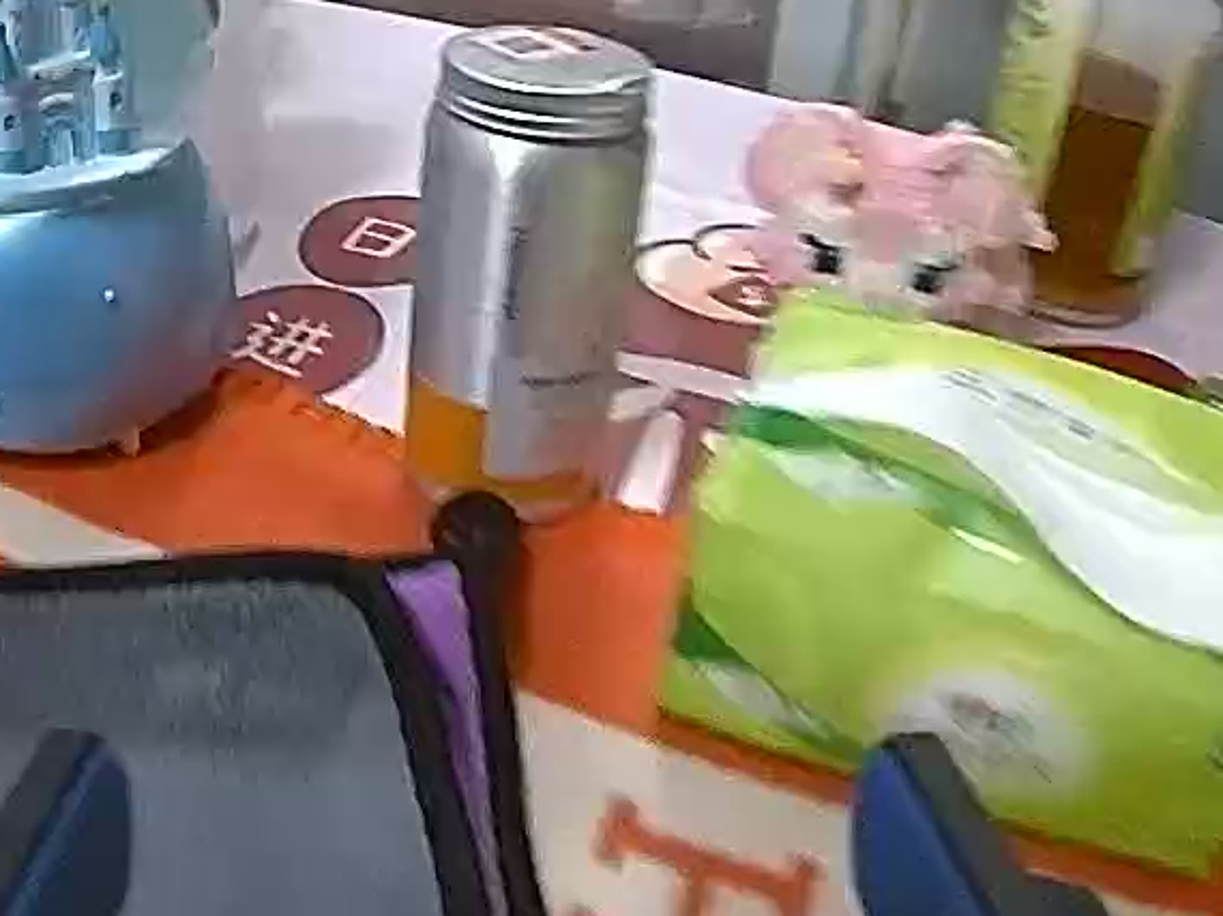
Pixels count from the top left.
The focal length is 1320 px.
**Question:** Would the horizontal pixel coordinate of the centre be smaller than that of the green tissue pack? Answer in JSON.
**Answer:** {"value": "yes"}

**Question:** To protect a centred gripper from the green tissue pack, on which side should a bumper pad go, left or right? Answer in JSON.
**Answer:** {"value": "right"}

